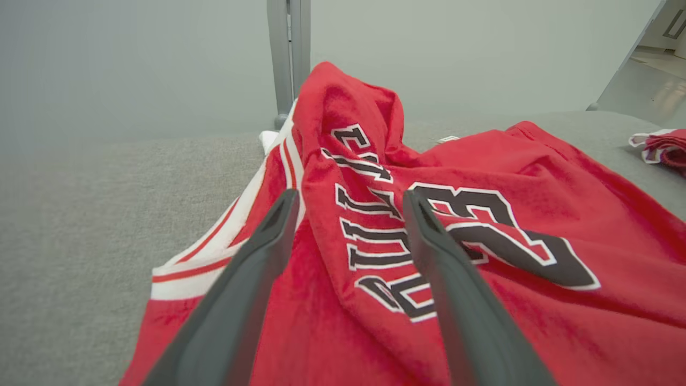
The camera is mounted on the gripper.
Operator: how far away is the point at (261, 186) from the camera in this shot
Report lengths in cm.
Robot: 17.5 cm.
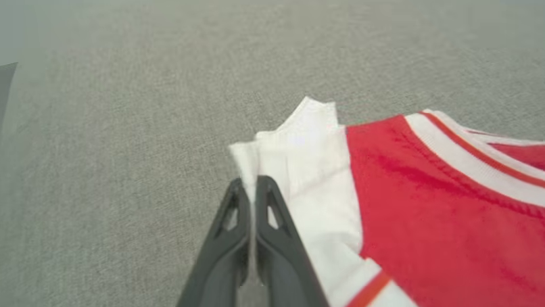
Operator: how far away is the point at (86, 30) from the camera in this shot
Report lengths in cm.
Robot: 31.2 cm.
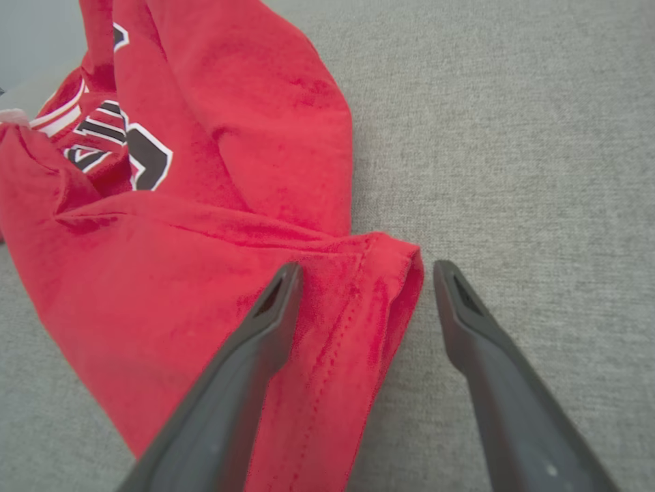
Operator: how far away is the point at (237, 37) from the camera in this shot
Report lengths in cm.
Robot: 15.0 cm.
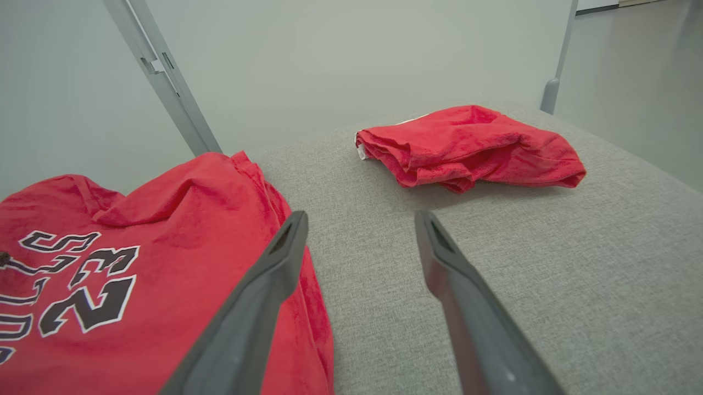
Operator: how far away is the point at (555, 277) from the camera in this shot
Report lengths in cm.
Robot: 17.4 cm.
